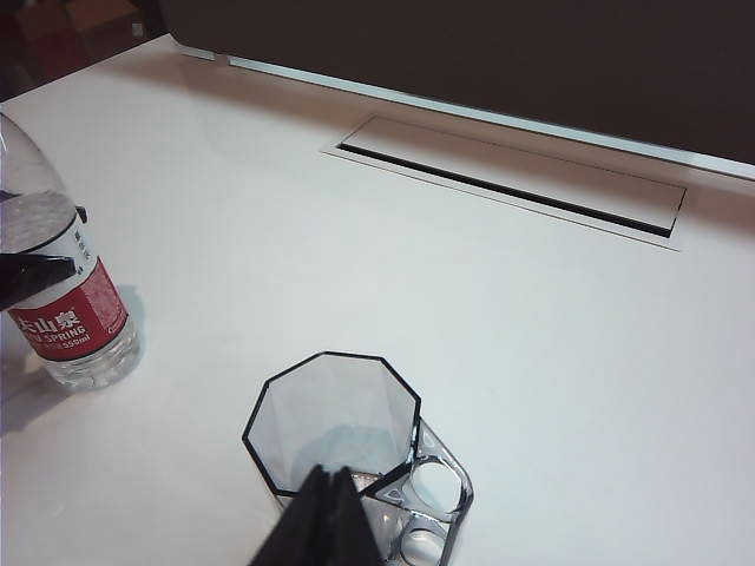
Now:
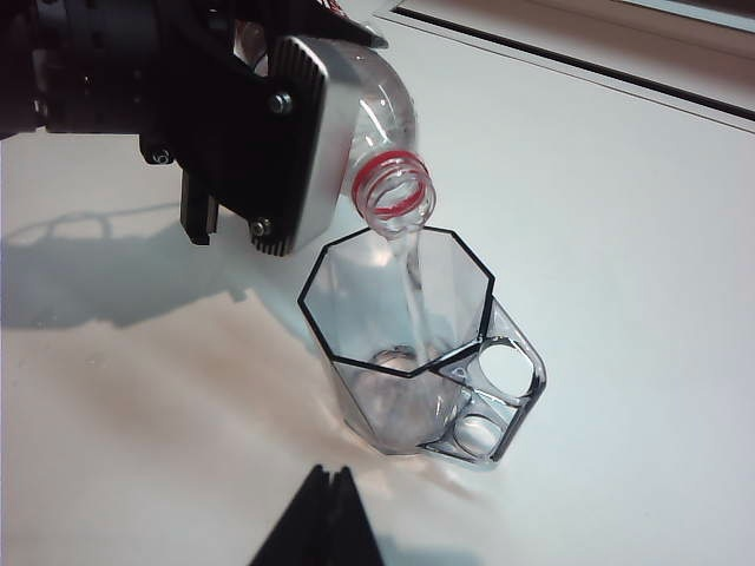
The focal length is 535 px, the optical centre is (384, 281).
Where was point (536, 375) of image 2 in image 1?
[463, 489]
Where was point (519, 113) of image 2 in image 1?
[445, 232]
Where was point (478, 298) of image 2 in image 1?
[408, 419]
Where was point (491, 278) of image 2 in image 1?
[417, 400]
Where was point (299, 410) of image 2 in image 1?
[249, 542]
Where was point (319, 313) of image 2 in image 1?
[262, 446]
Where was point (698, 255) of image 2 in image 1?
[612, 352]
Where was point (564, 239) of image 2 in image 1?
[493, 346]
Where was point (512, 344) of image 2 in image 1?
[441, 462]
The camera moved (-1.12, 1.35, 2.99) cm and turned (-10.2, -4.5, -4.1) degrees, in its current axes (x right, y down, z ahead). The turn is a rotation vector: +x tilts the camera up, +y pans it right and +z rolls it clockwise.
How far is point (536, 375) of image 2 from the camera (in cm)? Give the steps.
Match in image 1: (463, 489)
Lens distortion: small
With the camera's turn undone = (463, 489) rotated by (10.2, 4.5, 4.1) degrees = (490, 394)
Shift in x = 490 − 536 = -46 px
Pixels from centre = 490 − 384 = 106 px
Depth = (focal length × move right − pixels from centre × move ahead) / shift = (535 × (-1.12) − 106 × 2.99) / (-46) = (-599.2 − 316.94) / (-46) = -916.14 / (-46) = 19.9 cm
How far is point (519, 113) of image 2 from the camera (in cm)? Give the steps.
Match in image 1: (445, 232)
Lens distortion: small
With the camera's turn undone = (445, 232) rotated by (10.2, 4.5, 4.1) degrees = (498, 138)
Shift in y = 138 − 113 = 25 px
Pixels from centre = 138 − 281 = -143 px
Depth = (focal length × move down − pixels from centre × move ahead) / shift = (535 × 1.35 − (-143) × 2.99) / 25 = (722.25 − (-427.57)) / 25 = 1149.82 / 25 = 46.0 cm
